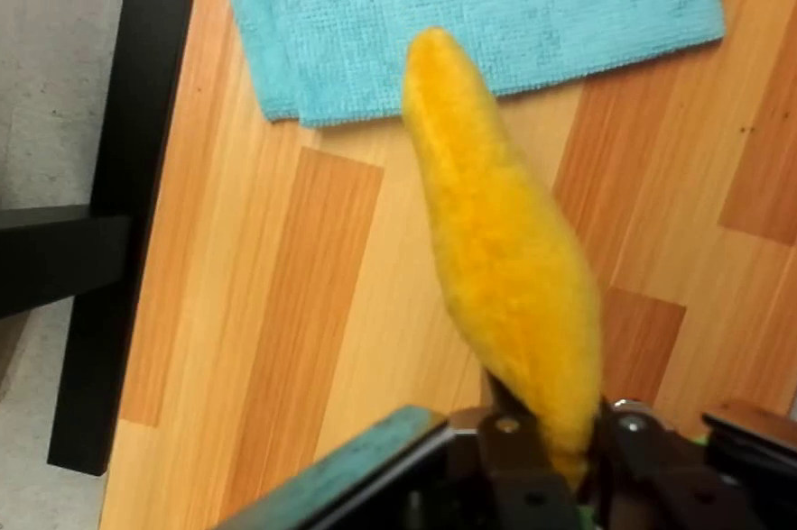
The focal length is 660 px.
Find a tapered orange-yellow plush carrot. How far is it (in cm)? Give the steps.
Position in the image: (514, 269)
Opposite edges: (441, 286), (574, 231)
Apparent size = √((574 − 441)² + (286 − 231)²) = 144 px
Real size ≈ 3.2 cm
Depth = focal length × real size ÷ apparent size = 660 × 3.2 ÷ 144 = 14.7 cm
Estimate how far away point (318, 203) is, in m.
0.239
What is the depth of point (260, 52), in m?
0.223
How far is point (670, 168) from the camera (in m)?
0.234
